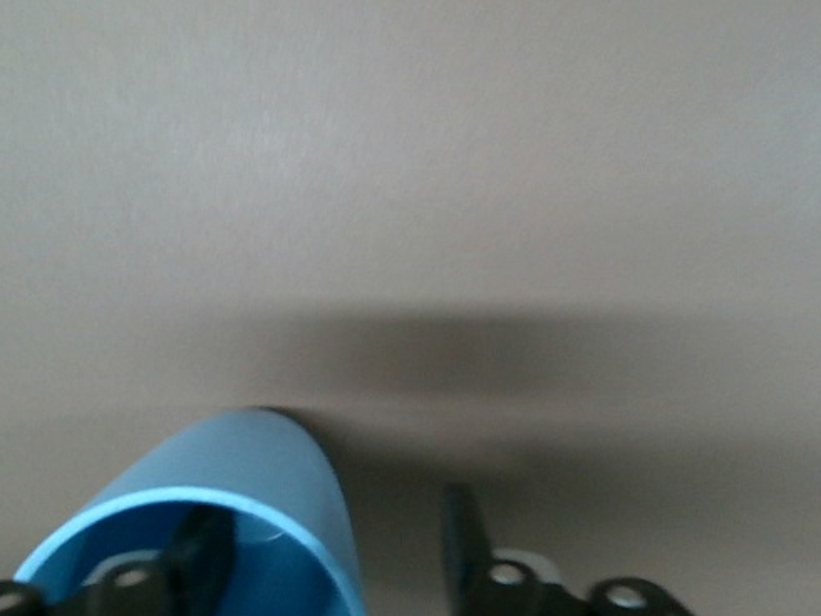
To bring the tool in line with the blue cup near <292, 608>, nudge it left.
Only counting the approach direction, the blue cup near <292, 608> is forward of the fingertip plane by 1.8 cm.
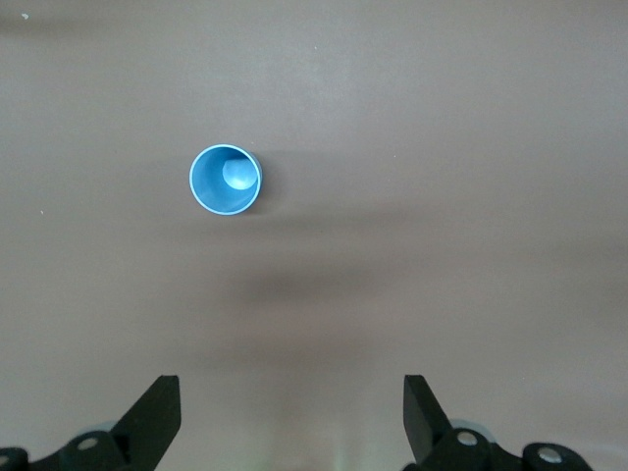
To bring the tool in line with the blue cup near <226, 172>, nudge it left.
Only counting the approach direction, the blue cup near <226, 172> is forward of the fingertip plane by 37.3 cm.
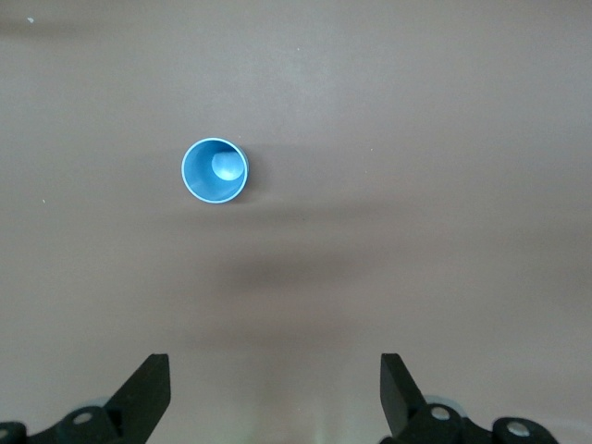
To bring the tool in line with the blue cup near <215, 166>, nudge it left.
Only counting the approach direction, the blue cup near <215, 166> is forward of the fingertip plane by 38.2 cm.
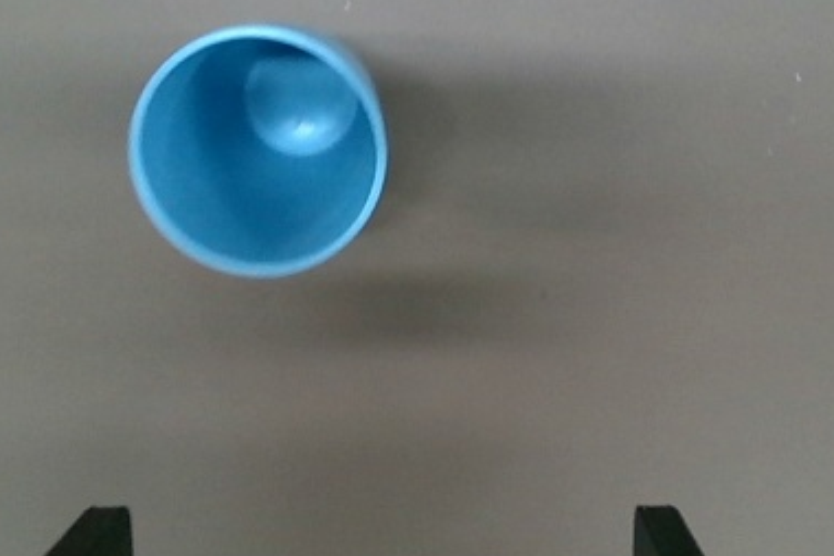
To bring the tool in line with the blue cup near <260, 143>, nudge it left.
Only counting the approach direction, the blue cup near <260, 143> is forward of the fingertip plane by 20.9 cm.
